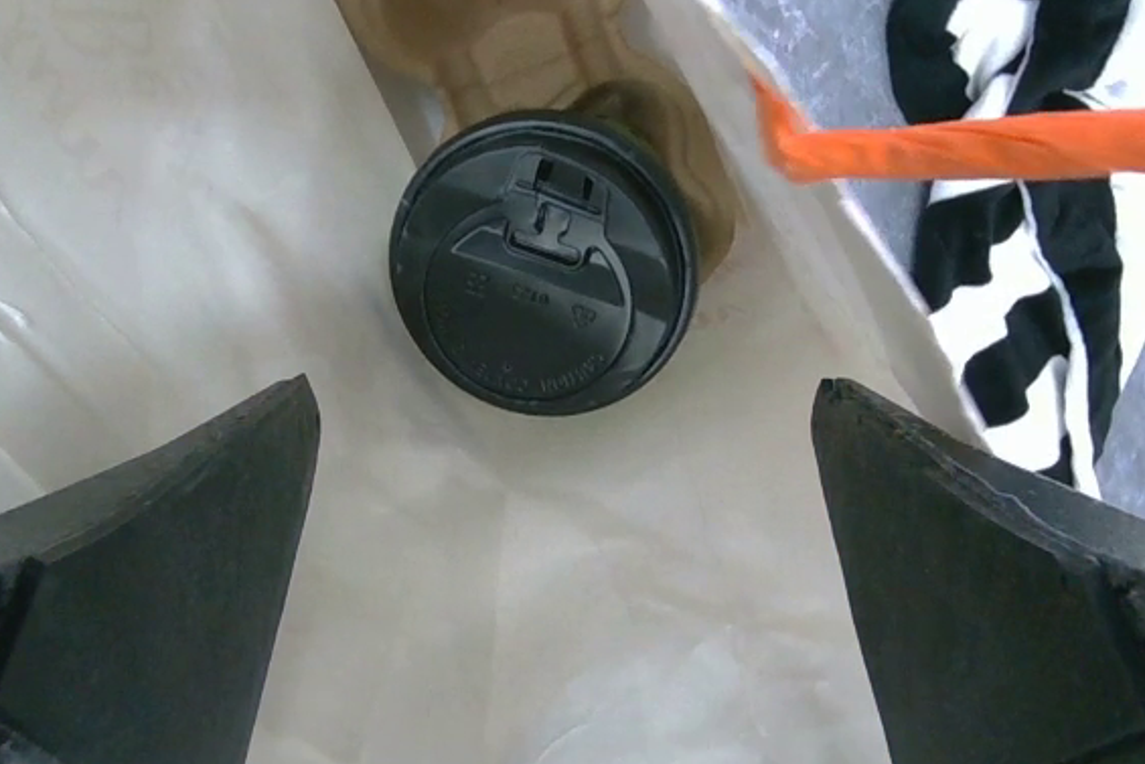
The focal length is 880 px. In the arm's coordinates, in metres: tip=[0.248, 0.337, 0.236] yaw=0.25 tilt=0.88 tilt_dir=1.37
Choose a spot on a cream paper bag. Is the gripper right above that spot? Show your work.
Cream paper bag: at (61, 142)
Going straight down, the gripper lands at: (303, 278)
Error right in the picture ≈ -0.081 m
Error up in the picture ≈ 0.052 m
Picture right, in the arm's axes = (cos(yaw), sin(yaw)) = (cos(0.25), sin(0.25)) = (0.969, 0.247)
Picture up, in the arm's axes = (-sin(yaw), cos(yaw)) = (-0.247, 0.969)
Move = error right · picture right + error up · picture up = -0.081 · (0.969, 0.247) + 0.052 · (-0.247, 0.969) = (-0.091, 0.030) m
Goal = tip + move = (0.248, 0.337) + (-0.091, 0.030) = (0.157, 0.367) m
Length of the move = √((-0.091)² + 0.030²) = 0.096 m
Lined up (within 0.02 m)? 0.096 ≥ 0.02, so no
